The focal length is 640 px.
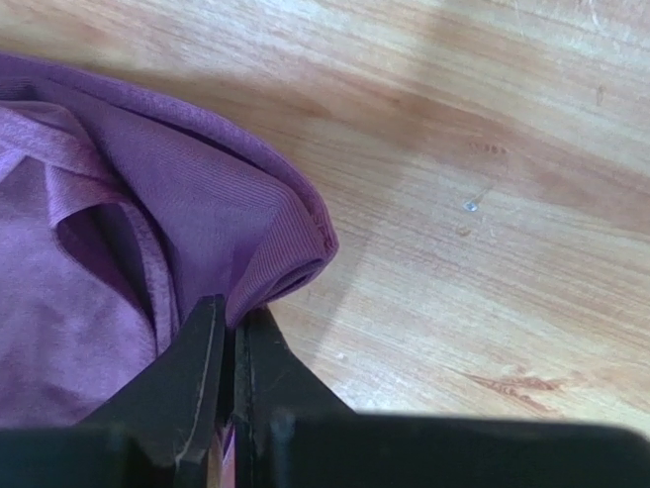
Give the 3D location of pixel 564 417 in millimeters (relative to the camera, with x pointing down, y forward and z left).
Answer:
(50, 196, -68)

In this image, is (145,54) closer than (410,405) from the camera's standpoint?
Yes

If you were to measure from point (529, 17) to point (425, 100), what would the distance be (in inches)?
1.06

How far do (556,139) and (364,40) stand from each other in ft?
0.16

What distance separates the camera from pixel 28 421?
203mm

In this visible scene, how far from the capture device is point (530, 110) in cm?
14.9

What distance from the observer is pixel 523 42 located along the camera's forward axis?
14.1cm

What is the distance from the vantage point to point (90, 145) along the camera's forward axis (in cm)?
15.9

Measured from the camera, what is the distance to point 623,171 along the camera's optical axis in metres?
0.15

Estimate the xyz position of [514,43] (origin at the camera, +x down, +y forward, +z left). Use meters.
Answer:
(-0.043, 0.142, -0.039)

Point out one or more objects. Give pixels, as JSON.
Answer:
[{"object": "napkin", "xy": [64, 225]}]

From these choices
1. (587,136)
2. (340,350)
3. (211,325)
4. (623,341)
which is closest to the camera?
(211,325)

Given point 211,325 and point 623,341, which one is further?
point 623,341

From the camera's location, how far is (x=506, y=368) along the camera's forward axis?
0.19 m

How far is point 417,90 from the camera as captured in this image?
0.495 feet

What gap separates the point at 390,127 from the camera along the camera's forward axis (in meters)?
0.16

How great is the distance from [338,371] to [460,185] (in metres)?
0.07

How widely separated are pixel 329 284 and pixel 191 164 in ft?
0.18
